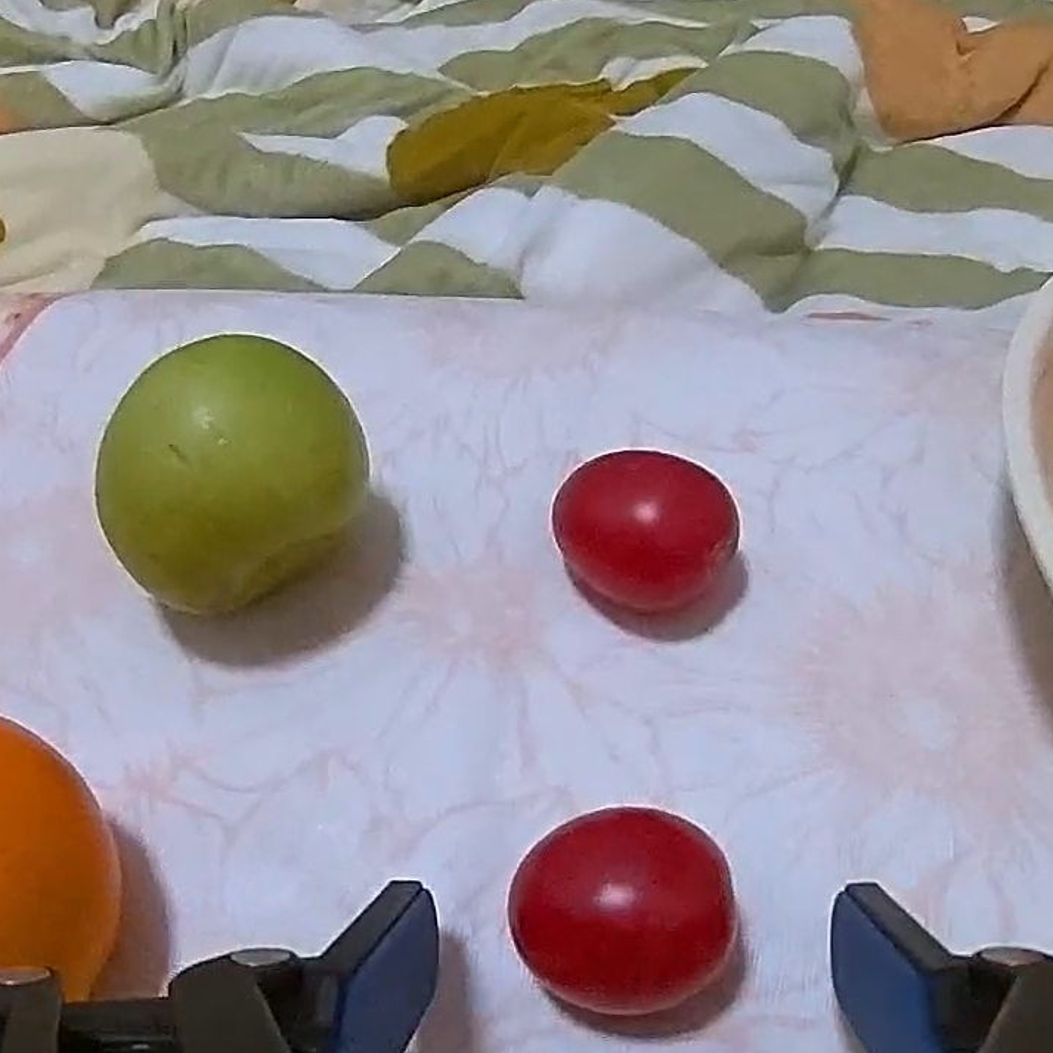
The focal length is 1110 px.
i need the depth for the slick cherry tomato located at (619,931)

Depth: 15.3 centimetres.

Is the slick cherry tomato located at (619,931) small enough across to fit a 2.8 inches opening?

Yes.

